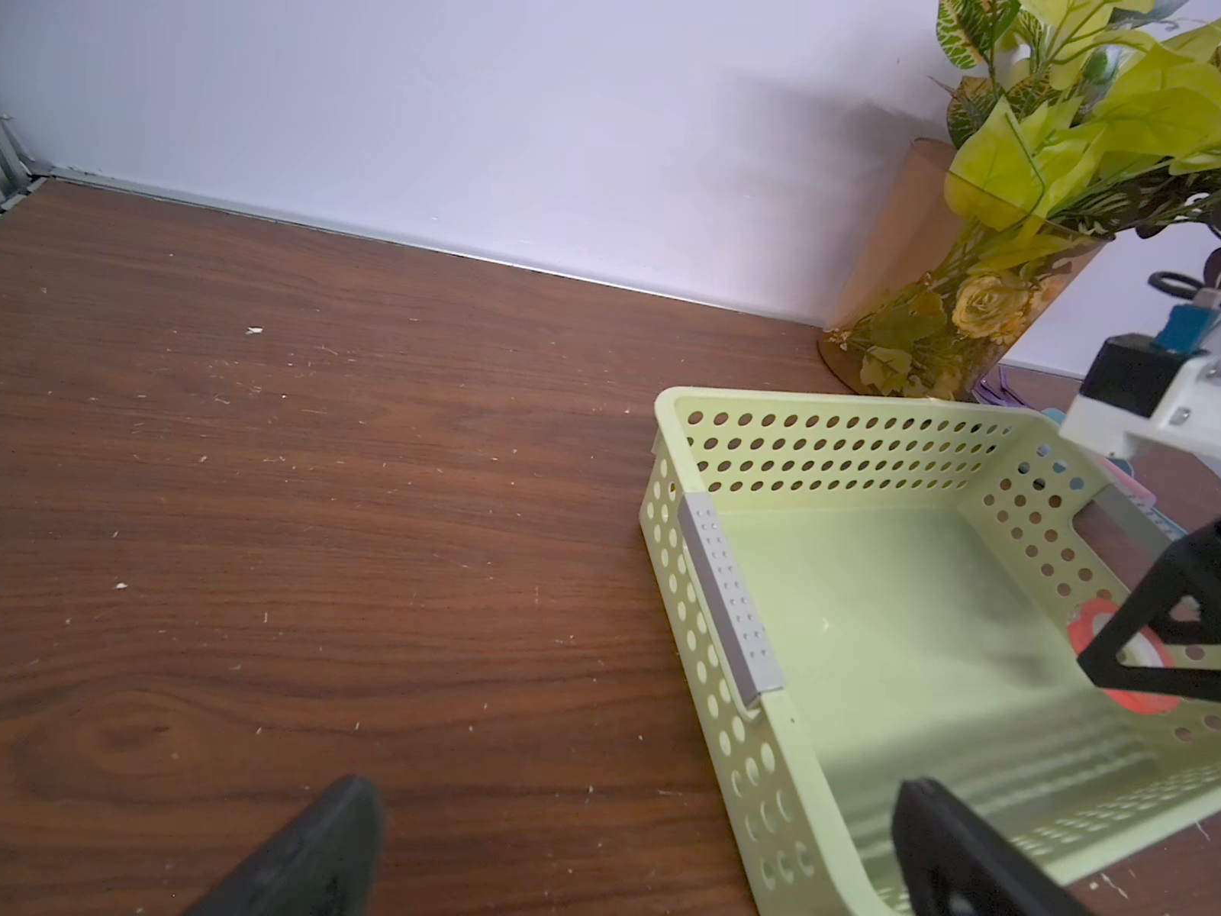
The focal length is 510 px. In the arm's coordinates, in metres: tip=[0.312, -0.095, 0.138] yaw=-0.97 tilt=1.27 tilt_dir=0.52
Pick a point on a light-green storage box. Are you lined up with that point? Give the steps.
Light-green storage box: pixel (901, 548)
Going straight down, the gripper lands at: (547, 911)
Error right in the picture ≈ 0.217 m
Error up in the picture ≈ 0.194 m
Picture right, in the arm's axes = (cos(yaw), sin(yaw)) = (cos(-0.97), sin(-0.97)) = (0.565, -0.825)
Picture up, in the arm's axes = (-sin(yaw), cos(yaw)) = (0.825, 0.565)
Move = error right × picture right + error up × picture up = 0.217 × (0.565, -0.825) + 0.194 × (0.825, 0.565) = (0.283, -0.069) m
Goal = tip + move = (0.312, -0.095) + (0.283, -0.069) = (0.595, -0.164) m
Length of the move = √(0.283² + (-0.069)²) = 0.291 m
Lined up (within 0.02 m)? 0.291 ≥ 0.02, so no
